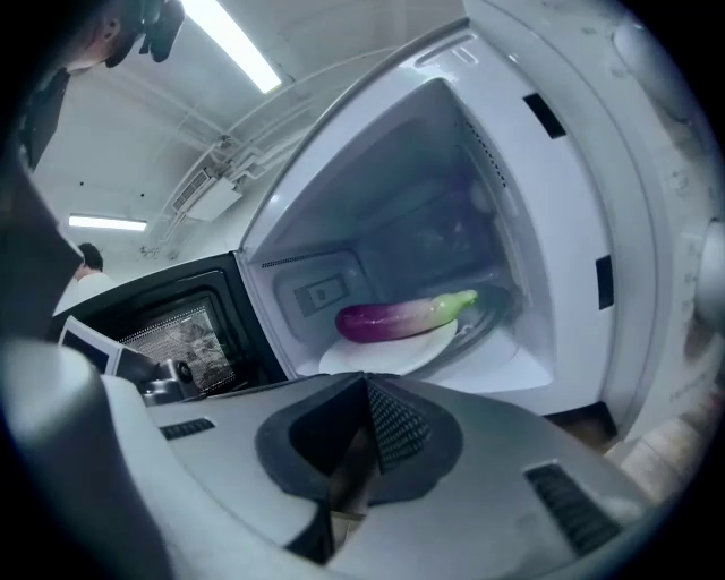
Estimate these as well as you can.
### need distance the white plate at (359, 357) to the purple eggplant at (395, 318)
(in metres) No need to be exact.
0.05 m

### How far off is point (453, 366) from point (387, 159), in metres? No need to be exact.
0.18 m

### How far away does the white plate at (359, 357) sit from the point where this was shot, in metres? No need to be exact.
0.16 m

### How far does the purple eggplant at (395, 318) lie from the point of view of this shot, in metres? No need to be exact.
0.16 m

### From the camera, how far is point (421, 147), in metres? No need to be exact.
0.11 m

